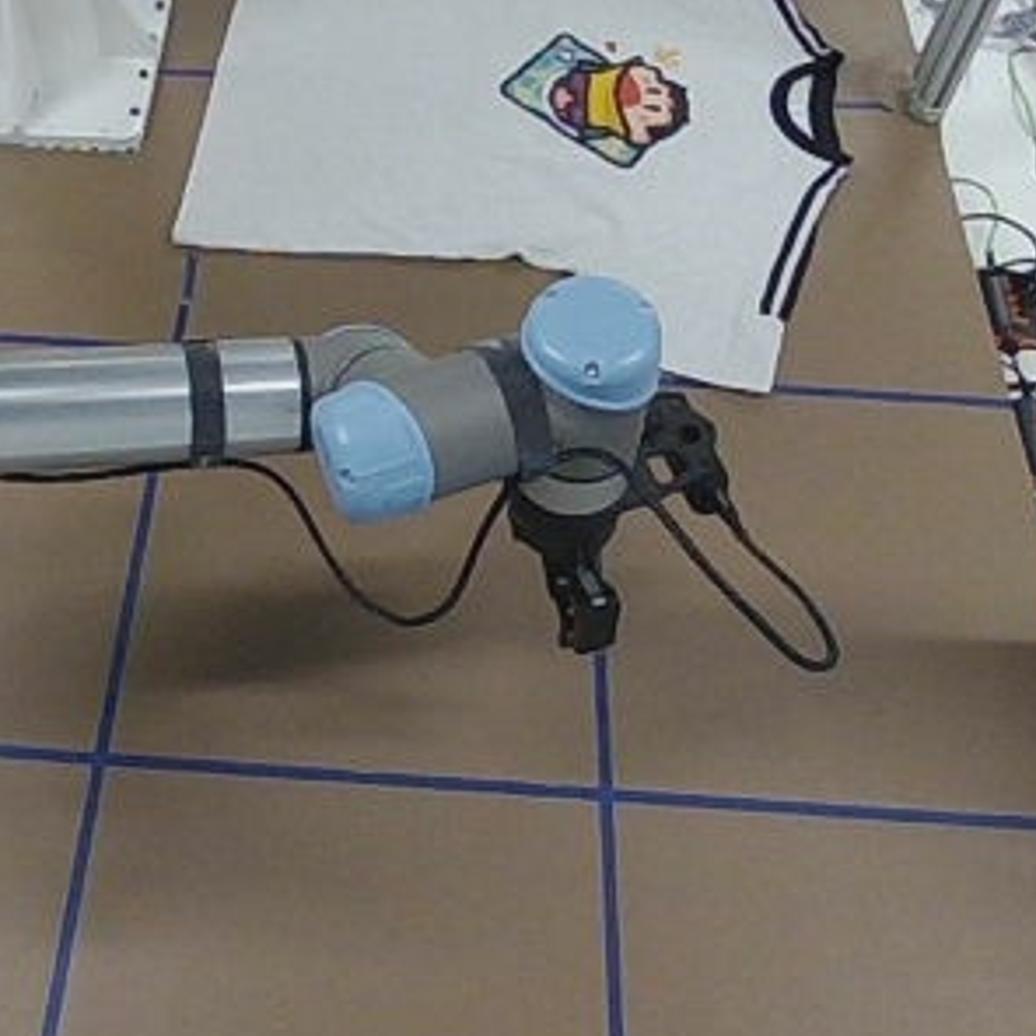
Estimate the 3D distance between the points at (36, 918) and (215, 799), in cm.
15.4
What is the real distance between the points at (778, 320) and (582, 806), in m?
0.541
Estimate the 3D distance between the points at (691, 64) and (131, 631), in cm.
92.1
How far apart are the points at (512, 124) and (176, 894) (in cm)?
87.6
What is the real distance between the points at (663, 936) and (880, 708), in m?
0.266
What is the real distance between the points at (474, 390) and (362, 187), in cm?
71.7
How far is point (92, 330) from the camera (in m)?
1.275
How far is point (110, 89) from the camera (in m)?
1.451
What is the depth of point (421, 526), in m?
1.146
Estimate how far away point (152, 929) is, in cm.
95.3
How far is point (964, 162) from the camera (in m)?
1.553
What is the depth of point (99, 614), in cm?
109.7
